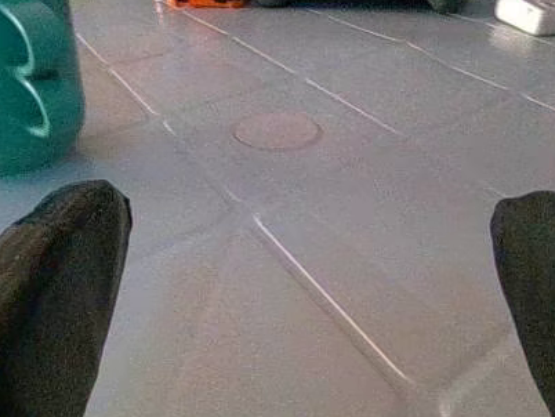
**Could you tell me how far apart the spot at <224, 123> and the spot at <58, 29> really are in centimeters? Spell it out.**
Eleven centimetres.

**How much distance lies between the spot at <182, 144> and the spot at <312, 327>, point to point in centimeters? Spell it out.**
Fourteen centimetres.

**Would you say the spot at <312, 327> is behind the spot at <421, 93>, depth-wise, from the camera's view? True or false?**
False.

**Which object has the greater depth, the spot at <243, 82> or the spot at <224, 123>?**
The spot at <243, 82>.

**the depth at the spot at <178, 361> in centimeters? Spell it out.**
Sixteen centimetres.

